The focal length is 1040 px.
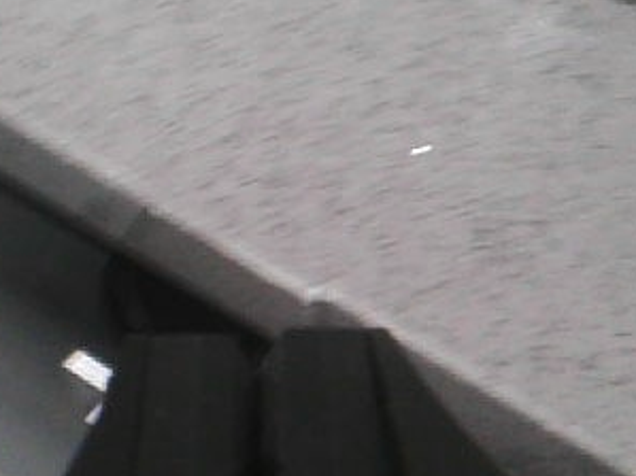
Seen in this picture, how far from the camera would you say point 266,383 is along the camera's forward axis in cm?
10.2

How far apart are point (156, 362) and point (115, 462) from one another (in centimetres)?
1.6

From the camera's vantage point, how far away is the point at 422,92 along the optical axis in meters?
0.343

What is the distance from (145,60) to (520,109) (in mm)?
124

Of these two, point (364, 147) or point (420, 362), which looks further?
point (364, 147)

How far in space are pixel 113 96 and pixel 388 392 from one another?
259mm

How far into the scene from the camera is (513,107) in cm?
34.1

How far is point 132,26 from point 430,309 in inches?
5.59

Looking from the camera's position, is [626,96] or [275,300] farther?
[626,96]

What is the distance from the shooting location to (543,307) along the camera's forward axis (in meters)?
0.306

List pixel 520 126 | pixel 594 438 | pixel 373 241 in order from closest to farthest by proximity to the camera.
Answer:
pixel 594 438 → pixel 373 241 → pixel 520 126

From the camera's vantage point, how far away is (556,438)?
0.957 ft

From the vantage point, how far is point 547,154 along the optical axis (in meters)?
0.332

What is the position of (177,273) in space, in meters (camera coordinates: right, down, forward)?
(-0.046, 0.011, 0.341)

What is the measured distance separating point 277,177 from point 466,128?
0.063 meters

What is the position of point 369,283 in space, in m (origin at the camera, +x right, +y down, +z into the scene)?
(0.015, 0.013, 0.307)

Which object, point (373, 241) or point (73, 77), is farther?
point (73, 77)

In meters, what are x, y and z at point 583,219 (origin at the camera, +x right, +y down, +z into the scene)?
(0.079, -0.006, 0.321)

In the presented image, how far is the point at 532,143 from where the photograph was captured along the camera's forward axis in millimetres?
334

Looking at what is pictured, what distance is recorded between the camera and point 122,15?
1.167 ft

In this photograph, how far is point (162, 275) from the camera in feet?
1.187

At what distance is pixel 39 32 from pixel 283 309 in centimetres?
13.0

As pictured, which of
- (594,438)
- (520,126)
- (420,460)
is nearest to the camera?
(420,460)
